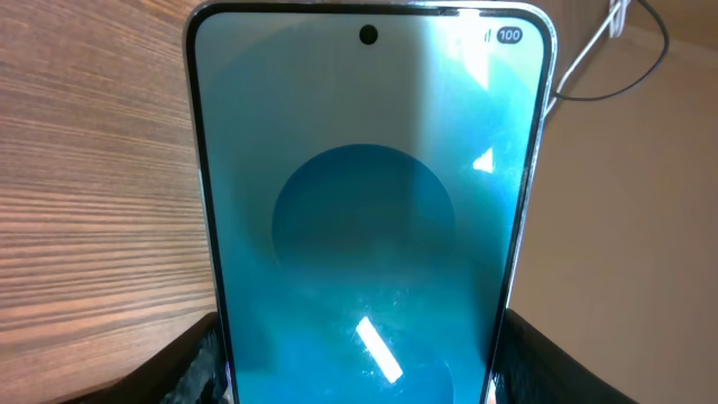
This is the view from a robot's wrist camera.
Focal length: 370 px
Operator: Pixel (637, 203) is how far from the camera?
Robot: 71.5 cm.
Operator: Pixel (366, 98) is how far from the camera?
Robot: 6.8 cm.
Operator: Pixel (260, 134) is how far from the camera?
Robot: 6.9 cm.
Operator: Pixel (604, 370) is how far from the camera?
Robot: 74.2 cm.
Operator: Pixel (291, 357) is how far from the camera?
Robot: 8.7 cm.
Operator: Pixel (448, 276) is how far from the camera?
Robot: 8.1 cm.
